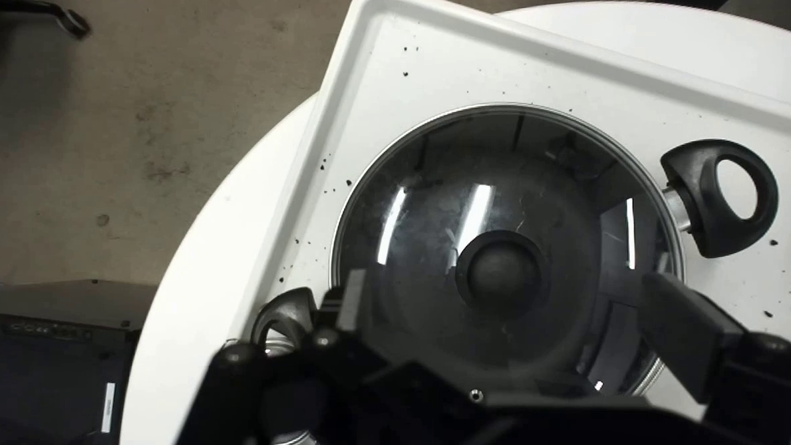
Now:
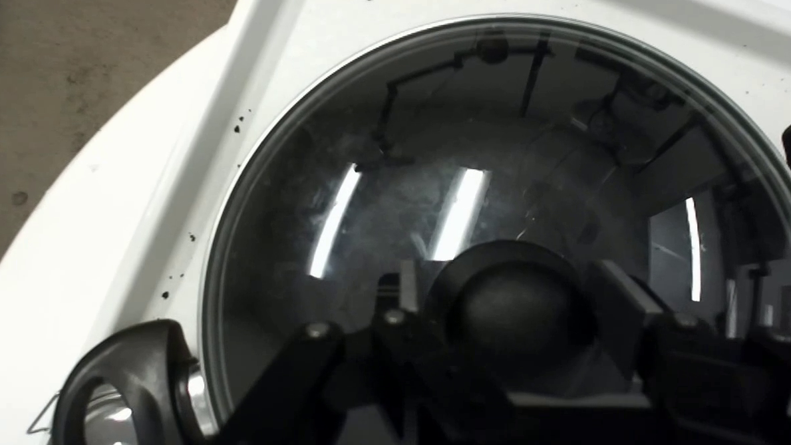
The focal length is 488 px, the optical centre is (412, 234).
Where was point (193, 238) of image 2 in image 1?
[297, 241]
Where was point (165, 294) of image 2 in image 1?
[281, 279]
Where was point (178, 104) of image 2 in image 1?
[281, 152]
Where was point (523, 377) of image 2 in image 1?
[507, 296]
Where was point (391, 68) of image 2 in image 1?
[429, 134]
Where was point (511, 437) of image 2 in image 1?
on the gripper
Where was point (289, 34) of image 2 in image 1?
[353, 101]
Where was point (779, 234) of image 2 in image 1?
[655, 218]
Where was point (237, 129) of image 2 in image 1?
[322, 167]
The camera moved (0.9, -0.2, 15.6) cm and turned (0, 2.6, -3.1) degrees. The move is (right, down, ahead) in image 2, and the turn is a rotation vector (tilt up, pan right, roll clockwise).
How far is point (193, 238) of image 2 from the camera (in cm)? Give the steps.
Same point in image 1: (297, 241)
Lens distortion: small
Without the rotation = (297, 241) rotated by (0, -2.6, 3.1) degrees = (273, 234)
Shift in x = 273 − 193 = 80 px
Pixels from centre = 273 − 412 = -139 px
Depth = (focal length × move right − pixels from centre × move ahead) ÷ shift = (488 × 0.9 − (-139) × 15.6) ÷ 80 = (439.2 − (-2168.4)) ÷ 80 = 2607.6 ÷ 80 = 32.6 cm
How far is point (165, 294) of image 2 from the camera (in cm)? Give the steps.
Same point in image 1: (281, 279)
Lens distortion: small
Without the rotation = (281, 279) rotated by (0, -2.6, 3.1) degrees = (255, 272)
Shift in x = 255 − 165 = 90 px
Pixels from centre = 255 − 412 = -157 px
Depth = (focal length × move right − pixels from centre × move ahead) ÷ shift = (488 × 0.9 − (-157) × 15.6) ÷ 90 = (439.2 − (-2449.2)) ÷ 90 = 2888.4 ÷ 90 = 32.1 cm
